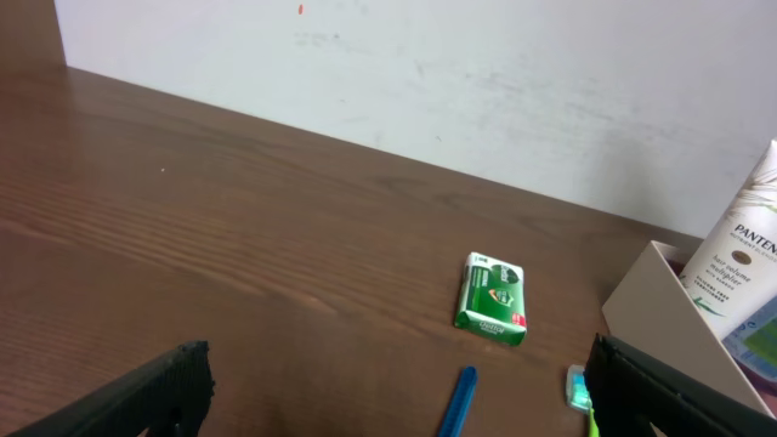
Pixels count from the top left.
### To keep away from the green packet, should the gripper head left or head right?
left

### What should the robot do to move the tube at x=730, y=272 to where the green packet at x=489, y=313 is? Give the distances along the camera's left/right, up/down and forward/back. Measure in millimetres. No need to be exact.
173 to the left, then 39 down, then 35 forward

